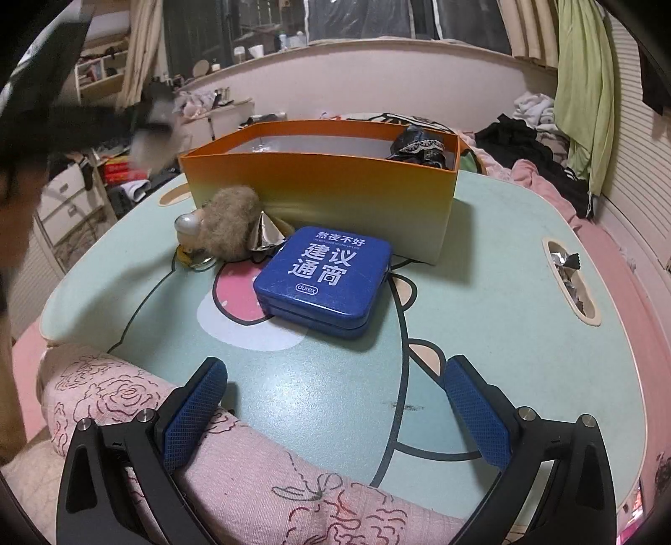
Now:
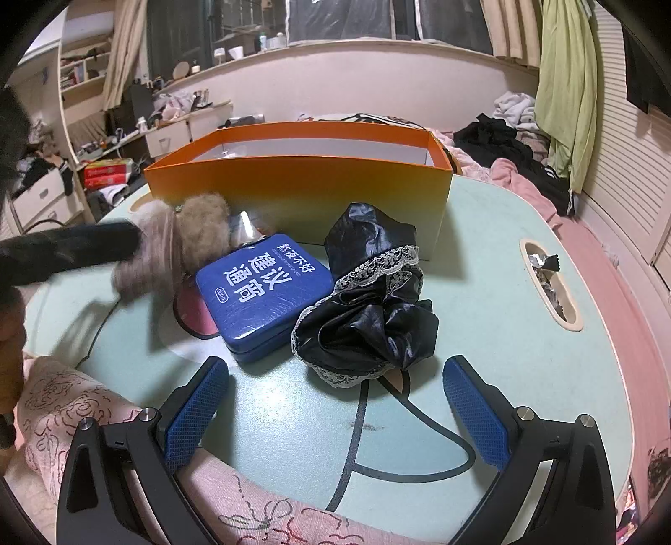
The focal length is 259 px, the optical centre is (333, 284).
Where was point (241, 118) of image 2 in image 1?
[263, 116]
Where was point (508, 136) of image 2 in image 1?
[528, 137]
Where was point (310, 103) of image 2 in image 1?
[331, 102]
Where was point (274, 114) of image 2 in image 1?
[295, 112]
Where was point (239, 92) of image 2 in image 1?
[260, 91]
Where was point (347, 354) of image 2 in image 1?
moved
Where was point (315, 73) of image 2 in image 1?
[336, 72]
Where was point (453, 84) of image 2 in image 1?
[473, 84]
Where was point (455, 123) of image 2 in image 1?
[476, 124]
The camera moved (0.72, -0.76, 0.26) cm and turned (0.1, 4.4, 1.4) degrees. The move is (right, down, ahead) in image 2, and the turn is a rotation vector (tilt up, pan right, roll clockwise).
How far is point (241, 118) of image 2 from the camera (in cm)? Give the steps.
Same point in image 1: (263, 116)
Lens distortion: too large to triangulate
Estimated depth ≈ 131.1 cm
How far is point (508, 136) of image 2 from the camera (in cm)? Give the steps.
Same point in image 1: (528, 137)
Lens distortion: too large to triangulate
Estimated depth ≈ 93.2 cm
